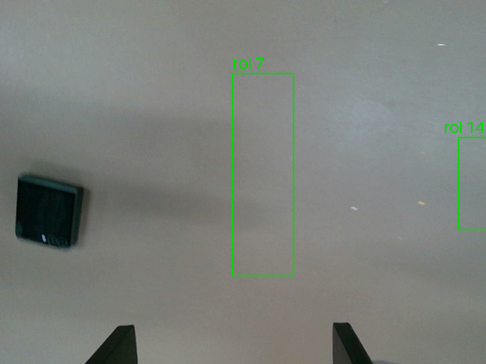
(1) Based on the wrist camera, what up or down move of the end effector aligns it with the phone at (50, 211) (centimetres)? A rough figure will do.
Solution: 3 up
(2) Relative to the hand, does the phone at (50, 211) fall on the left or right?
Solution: left
